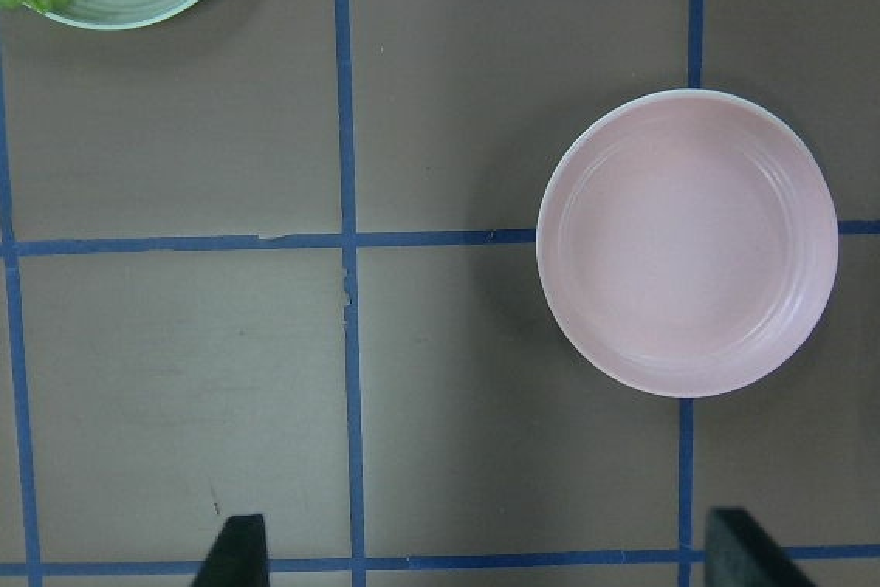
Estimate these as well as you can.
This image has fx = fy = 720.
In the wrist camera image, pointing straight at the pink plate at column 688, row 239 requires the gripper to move up.
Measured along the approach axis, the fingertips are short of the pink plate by 13.8in.
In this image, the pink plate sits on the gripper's right.
